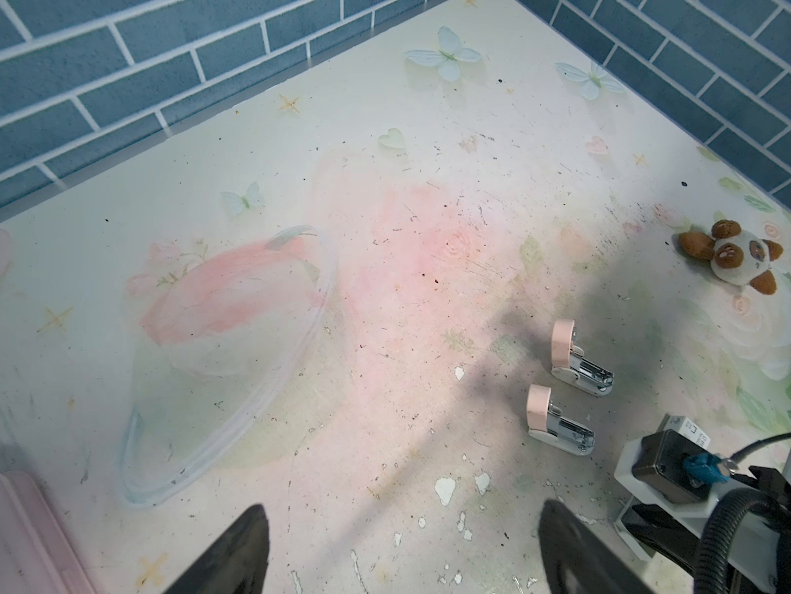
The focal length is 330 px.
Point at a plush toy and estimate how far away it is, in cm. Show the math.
Pixel: (739, 254)
Opposite edges: (719, 278), (744, 230)
Span in pixels = √((744 - 719)² + (278 - 230)²) = 54 px
Actual span ≈ 6.3 cm
Distance from the camera = focal length × actual span / span in pixels = 330 × 6.3 / 54 = 38.5 cm
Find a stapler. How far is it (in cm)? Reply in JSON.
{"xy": [574, 370], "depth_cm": 32.5}
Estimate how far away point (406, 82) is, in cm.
46.5
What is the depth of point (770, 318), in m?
0.415
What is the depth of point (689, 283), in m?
0.414
